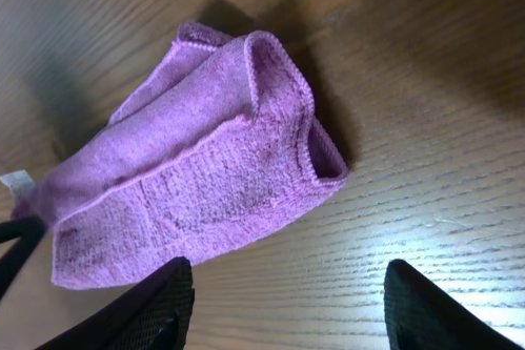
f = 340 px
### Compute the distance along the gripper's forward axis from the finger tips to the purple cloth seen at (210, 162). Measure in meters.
The purple cloth seen at (210, 162) is 0.117 m ahead.

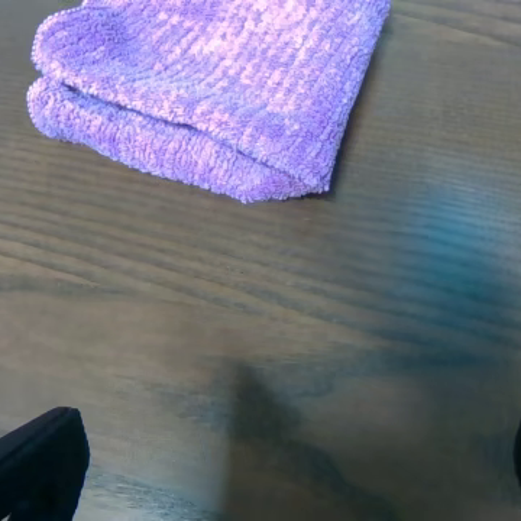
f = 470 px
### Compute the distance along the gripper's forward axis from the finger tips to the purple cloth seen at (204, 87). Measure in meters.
The purple cloth seen at (204, 87) is 0.155 m ahead.

